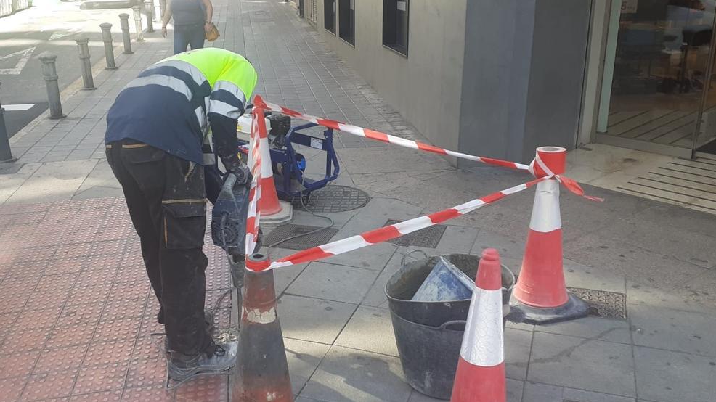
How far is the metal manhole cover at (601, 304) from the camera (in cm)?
437.1
